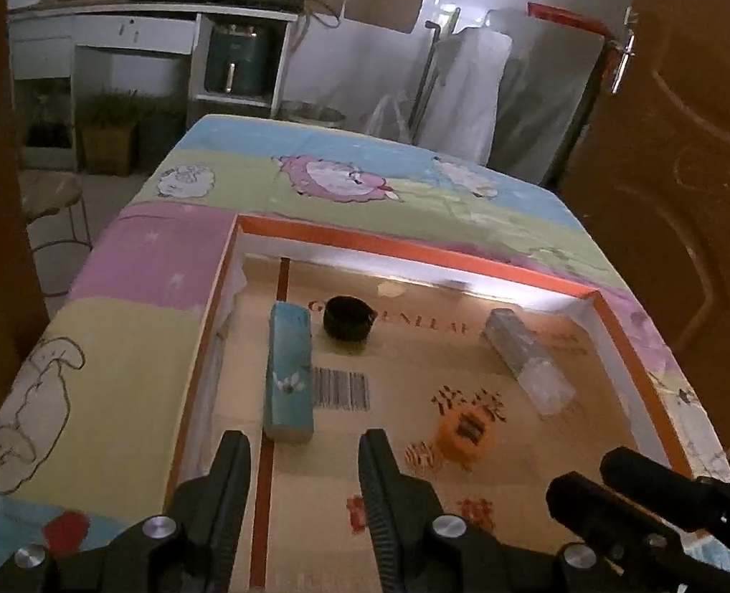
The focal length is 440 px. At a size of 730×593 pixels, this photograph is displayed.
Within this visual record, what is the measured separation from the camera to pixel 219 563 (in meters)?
0.07

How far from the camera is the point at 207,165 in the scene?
407 millimetres

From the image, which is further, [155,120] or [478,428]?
[155,120]

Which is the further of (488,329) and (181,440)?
(488,329)

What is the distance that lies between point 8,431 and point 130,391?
0.07 m

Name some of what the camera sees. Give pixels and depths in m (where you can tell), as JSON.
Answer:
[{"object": "cartoon-print cloth", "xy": [140, 286], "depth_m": 0.248}, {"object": "grey-and-clear stick-shaped pack", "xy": [528, 359]}, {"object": "black ring", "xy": [346, 318]}, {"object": "light blue box", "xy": [290, 375], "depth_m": 0.211}]

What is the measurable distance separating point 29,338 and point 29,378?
0.03 m

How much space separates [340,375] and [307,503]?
0.256 feet

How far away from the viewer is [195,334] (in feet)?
0.76

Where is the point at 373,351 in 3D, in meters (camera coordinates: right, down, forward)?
(0.005, 0.032, 0.257)

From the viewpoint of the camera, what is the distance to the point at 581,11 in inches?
67.30

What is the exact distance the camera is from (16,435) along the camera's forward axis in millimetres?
149

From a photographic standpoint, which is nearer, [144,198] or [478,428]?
[478,428]

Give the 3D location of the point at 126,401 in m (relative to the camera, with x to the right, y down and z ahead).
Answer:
(-0.114, 0.050, 0.186)

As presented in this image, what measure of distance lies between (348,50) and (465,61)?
0.73 meters

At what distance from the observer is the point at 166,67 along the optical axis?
154.6 cm

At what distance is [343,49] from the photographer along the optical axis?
5.827ft

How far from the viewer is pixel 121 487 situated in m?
0.15
